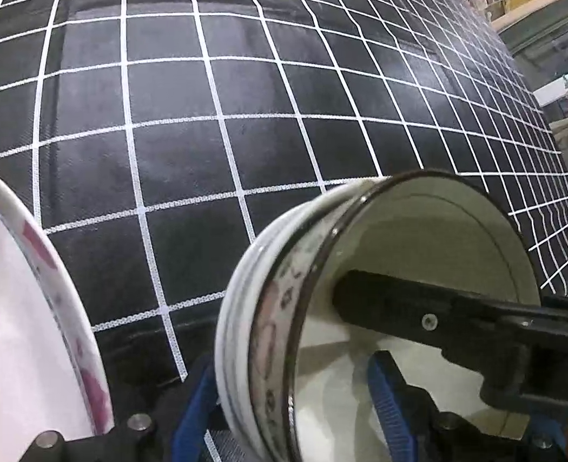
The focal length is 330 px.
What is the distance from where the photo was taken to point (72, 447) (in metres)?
0.060

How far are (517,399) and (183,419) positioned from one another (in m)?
0.087

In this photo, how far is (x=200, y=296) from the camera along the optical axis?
6.04 inches

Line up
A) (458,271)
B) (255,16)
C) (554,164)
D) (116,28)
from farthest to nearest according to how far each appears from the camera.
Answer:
(554,164) → (255,16) → (116,28) → (458,271)

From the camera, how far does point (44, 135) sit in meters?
0.137

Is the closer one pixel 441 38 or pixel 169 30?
pixel 169 30

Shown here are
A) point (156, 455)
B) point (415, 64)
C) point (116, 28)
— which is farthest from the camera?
point (415, 64)

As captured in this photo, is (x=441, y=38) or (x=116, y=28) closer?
(x=116, y=28)

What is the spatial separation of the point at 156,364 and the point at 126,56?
0.581ft

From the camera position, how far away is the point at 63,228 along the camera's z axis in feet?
0.433

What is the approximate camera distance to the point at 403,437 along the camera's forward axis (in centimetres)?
6.9

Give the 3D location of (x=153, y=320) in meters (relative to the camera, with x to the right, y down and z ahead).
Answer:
(-0.060, 0.040, 0.140)

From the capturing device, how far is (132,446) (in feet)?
0.195

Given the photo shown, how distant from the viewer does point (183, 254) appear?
15.6cm

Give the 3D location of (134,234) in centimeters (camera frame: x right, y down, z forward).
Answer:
(-7.1, 0.0, 14.7)

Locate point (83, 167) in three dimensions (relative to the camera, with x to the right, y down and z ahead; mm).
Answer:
(-101, -35, 143)

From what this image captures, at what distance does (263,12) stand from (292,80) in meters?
0.079

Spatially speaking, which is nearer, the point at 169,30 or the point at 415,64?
the point at 169,30

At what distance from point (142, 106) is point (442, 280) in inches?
6.92

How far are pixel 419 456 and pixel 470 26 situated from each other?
2.396ft

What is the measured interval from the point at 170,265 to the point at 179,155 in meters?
0.059

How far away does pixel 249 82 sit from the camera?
0.202m

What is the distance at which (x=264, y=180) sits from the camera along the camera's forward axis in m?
0.187
